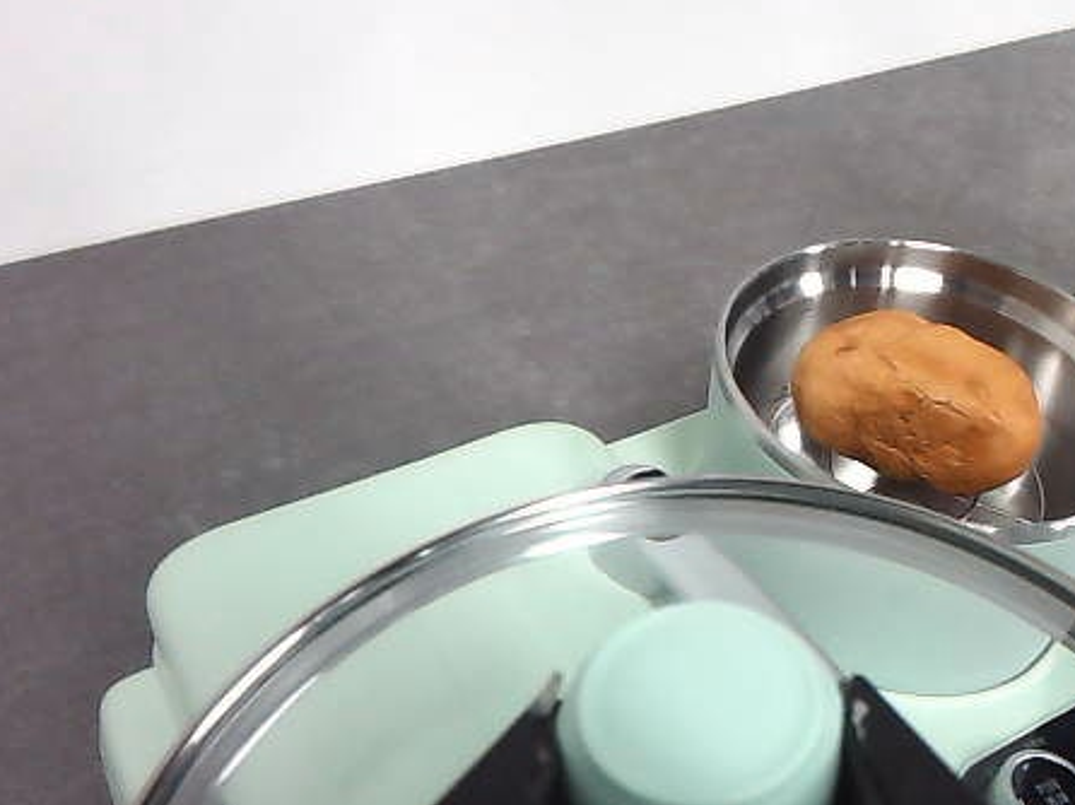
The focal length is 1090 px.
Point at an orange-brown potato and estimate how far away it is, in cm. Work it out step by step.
Location: (919, 401)
Edges: (798, 357), (1040, 446)
Apparent size = √((1040 − 798)² + (446 − 357)²) = 258 px
Real size ≈ 9.2 cm
Depth = focal length × real size ÷ apparent size = 1090 × 9.2 ÷ 258 = 38.9 cm
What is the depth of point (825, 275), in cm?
43.0
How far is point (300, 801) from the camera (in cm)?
30.2
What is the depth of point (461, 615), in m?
0.353
